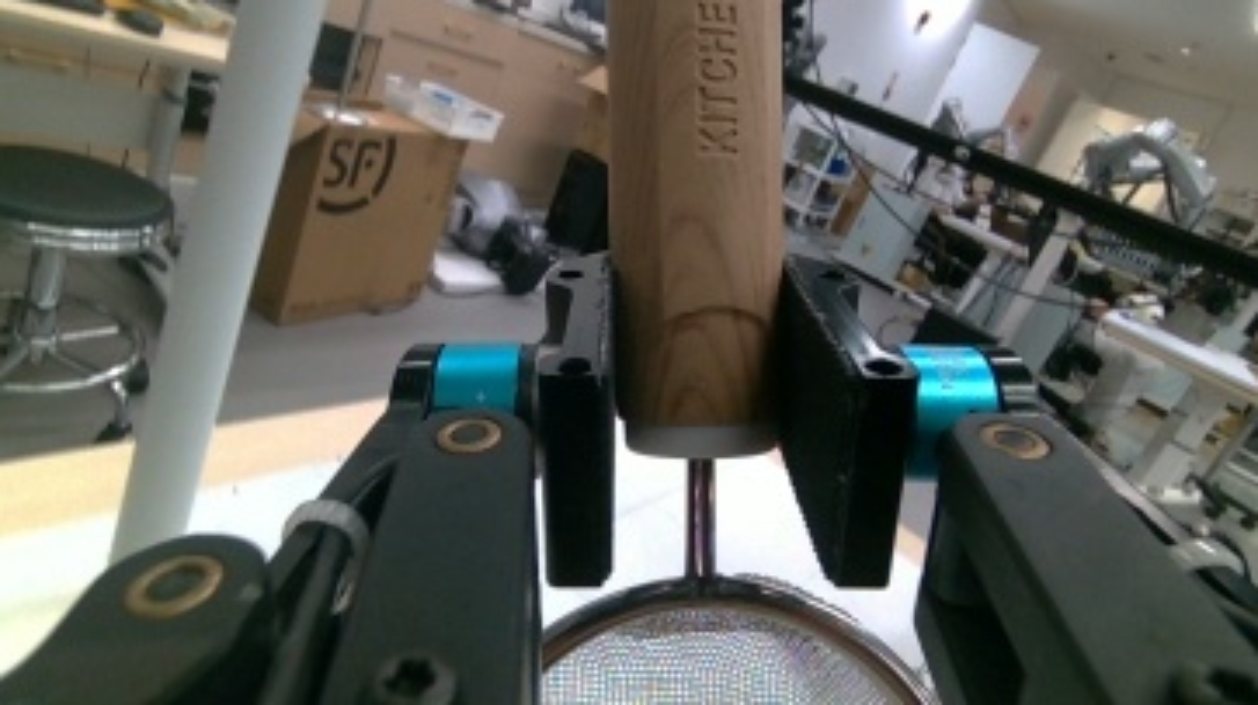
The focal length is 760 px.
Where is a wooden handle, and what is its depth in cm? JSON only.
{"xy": [665, 164], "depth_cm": 9.8}
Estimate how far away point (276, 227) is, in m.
1.829
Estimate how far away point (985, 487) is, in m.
0.064
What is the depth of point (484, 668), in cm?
4.6
